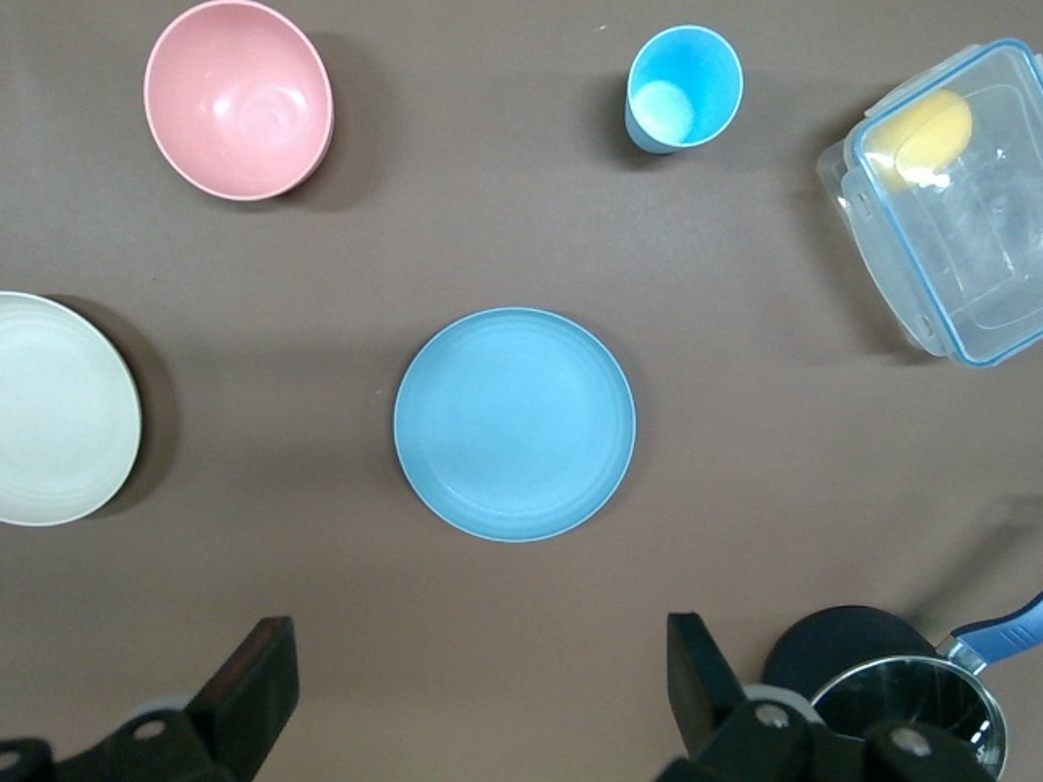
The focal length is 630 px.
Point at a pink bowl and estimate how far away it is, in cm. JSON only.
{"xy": [240, 98], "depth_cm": 48.6}
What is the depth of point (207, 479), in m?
0.55
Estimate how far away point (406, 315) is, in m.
0.53
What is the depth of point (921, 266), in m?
0.45
